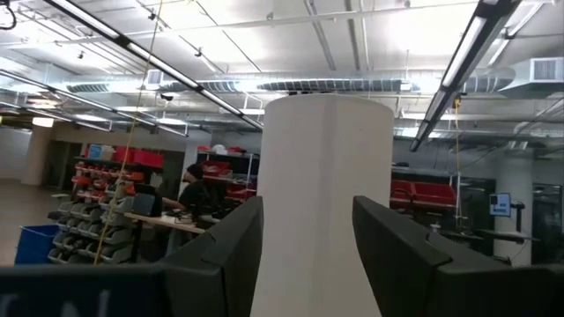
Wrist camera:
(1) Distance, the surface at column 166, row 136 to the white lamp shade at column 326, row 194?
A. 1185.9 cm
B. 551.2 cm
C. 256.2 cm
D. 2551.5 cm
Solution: B
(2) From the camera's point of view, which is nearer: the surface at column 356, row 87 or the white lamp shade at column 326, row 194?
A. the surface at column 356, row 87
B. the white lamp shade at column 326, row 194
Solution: B
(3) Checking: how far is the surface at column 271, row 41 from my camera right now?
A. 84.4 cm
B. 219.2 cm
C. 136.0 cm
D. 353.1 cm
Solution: D
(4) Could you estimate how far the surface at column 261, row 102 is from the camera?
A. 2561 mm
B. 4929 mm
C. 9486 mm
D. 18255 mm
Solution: B
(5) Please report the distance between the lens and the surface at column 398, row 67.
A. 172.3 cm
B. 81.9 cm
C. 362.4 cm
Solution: C
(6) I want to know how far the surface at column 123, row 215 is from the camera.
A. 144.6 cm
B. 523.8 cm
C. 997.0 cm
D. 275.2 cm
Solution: D
